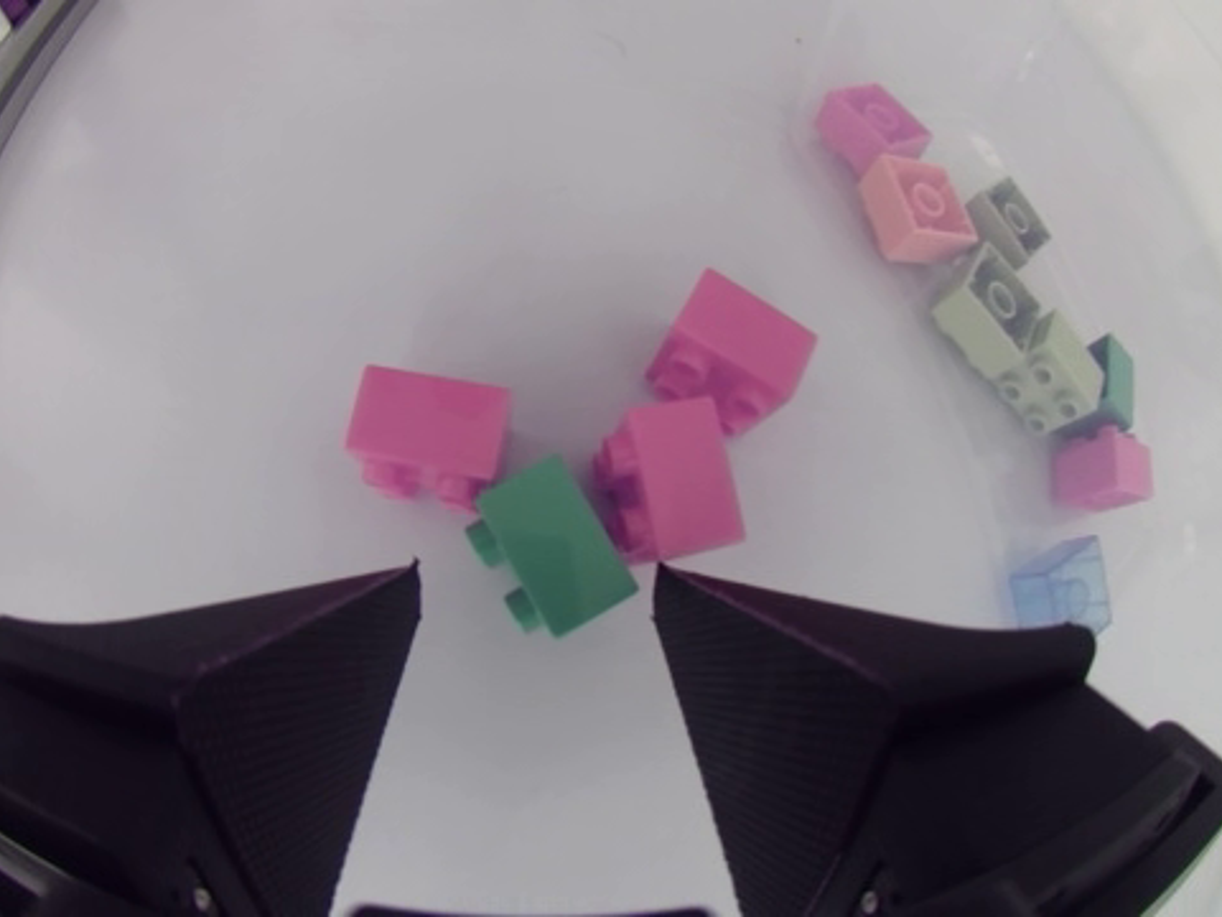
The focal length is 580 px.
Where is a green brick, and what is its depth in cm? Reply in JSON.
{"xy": [535, 533], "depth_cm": 10.9}
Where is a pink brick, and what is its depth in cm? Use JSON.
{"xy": [734, 355], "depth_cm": 12.3}
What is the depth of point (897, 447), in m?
0.151
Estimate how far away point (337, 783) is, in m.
0.074
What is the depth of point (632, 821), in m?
0.120
